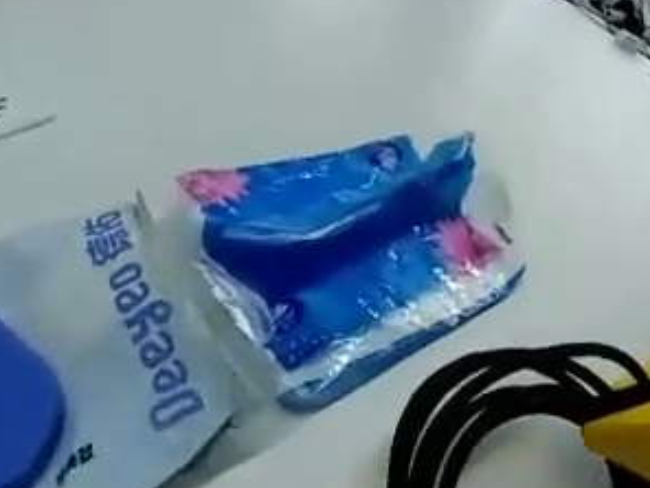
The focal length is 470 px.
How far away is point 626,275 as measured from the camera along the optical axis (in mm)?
230

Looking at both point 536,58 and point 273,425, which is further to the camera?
point 536,58

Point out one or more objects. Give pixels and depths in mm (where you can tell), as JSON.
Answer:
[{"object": "blue wrapped packet", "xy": [356, 247], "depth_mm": 178}, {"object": "white table", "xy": [255, 38], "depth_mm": 320}, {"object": "black coiled cable", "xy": [453, 385]}]

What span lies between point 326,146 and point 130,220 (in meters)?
0.119

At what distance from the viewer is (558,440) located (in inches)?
5.94

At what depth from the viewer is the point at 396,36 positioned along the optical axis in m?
0.381

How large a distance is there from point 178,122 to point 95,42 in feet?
0.444

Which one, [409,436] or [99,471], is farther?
[409,436]

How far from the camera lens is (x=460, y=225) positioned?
0.210 m

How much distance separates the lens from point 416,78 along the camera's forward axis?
1.070 feet

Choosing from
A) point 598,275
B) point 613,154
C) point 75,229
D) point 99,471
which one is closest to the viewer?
point 99,471

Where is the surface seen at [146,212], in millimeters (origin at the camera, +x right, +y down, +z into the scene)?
(-66, -13, 162)

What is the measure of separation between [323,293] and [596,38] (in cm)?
80.1

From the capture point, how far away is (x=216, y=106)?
0.251 meters

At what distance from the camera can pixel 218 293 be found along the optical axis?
0.136 meters

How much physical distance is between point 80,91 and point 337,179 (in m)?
0.172

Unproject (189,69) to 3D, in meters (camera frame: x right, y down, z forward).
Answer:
(-0.090, -0.113, 0.275)

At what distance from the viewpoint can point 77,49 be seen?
27.9cm
